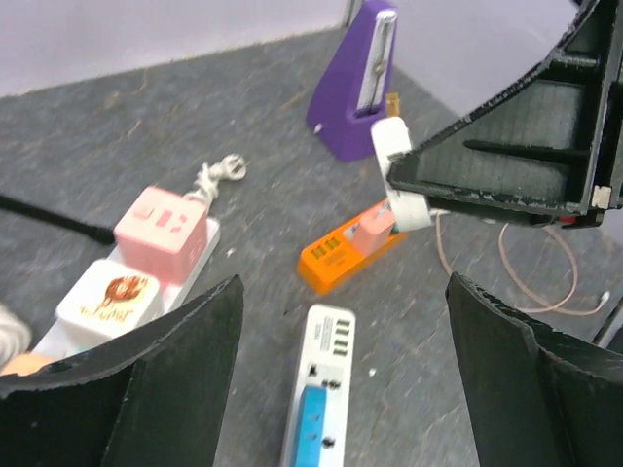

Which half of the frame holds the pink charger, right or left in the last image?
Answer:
Left.
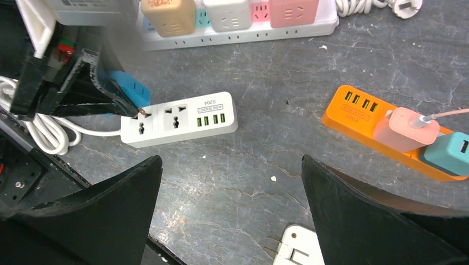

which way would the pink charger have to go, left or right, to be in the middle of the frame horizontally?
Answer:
Left.
